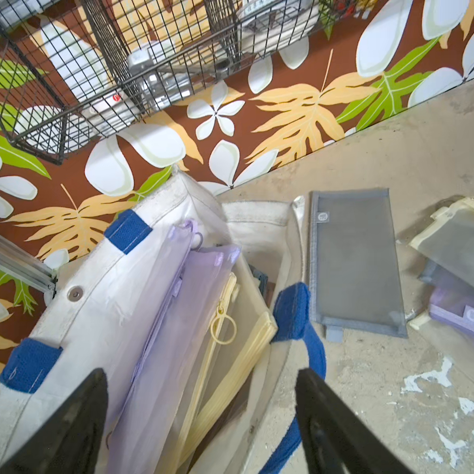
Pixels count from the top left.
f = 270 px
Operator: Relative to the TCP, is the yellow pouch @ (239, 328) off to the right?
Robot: yes
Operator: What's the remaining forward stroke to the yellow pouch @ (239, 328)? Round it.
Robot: I'd say 10 centimeters.
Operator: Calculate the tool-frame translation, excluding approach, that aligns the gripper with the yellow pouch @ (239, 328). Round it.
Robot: It's 3 centimeters to the right and 8 centimeters down in the gripper's frame.
